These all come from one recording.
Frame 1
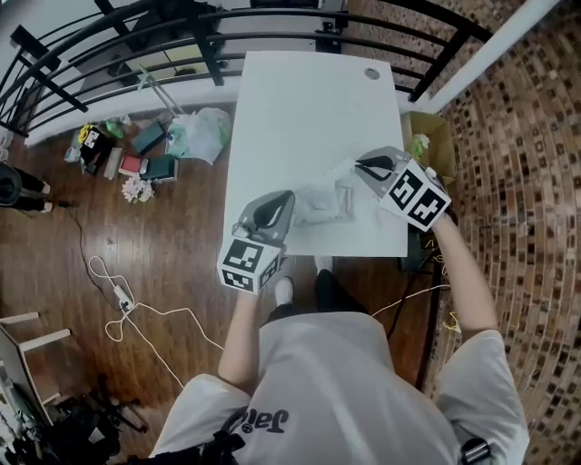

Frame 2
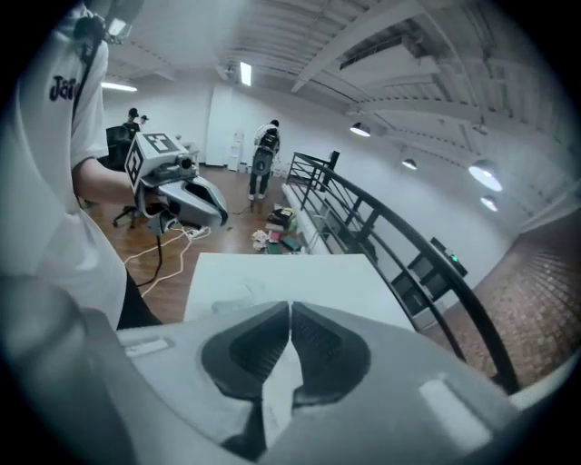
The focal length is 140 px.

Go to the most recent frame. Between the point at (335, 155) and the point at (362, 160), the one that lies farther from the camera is the point at (362, 160).
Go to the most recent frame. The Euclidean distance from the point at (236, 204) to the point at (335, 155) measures 2.76 m.
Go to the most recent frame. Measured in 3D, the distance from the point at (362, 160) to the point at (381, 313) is 5.50 m.
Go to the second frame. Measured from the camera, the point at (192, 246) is 1.35 m away.
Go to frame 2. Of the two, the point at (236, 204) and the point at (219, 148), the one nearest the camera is the point at (236, 204).
